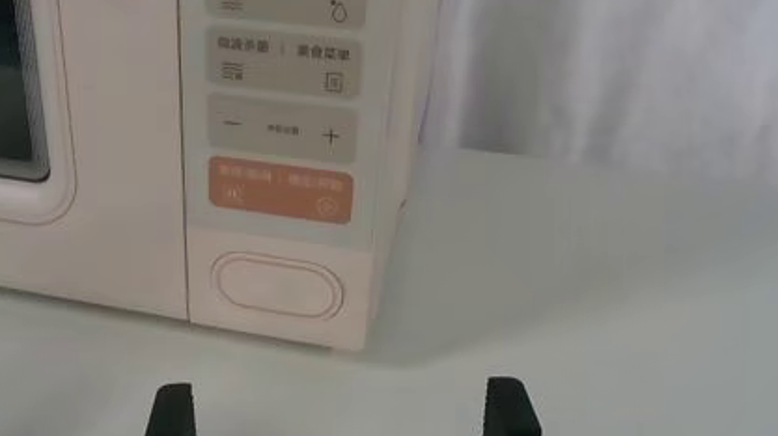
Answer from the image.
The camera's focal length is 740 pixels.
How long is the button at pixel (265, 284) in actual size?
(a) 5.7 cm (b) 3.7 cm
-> a
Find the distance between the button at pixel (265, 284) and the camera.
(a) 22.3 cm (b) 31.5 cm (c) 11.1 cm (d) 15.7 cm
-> b
